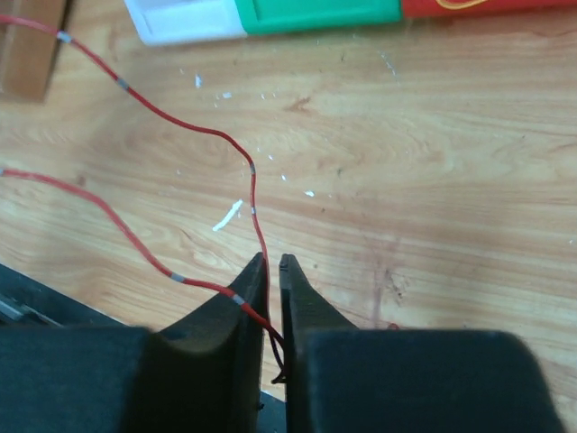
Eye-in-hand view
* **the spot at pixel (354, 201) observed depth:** 25.5 centimetres.
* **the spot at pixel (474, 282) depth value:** 21.1 centimetres.
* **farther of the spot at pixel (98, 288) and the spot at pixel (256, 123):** The spot at pixel (98, 288).
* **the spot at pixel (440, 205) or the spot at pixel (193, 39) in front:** The spot at pixel (440, 205).
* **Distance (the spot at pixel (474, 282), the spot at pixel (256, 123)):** 19.5 centimetres.
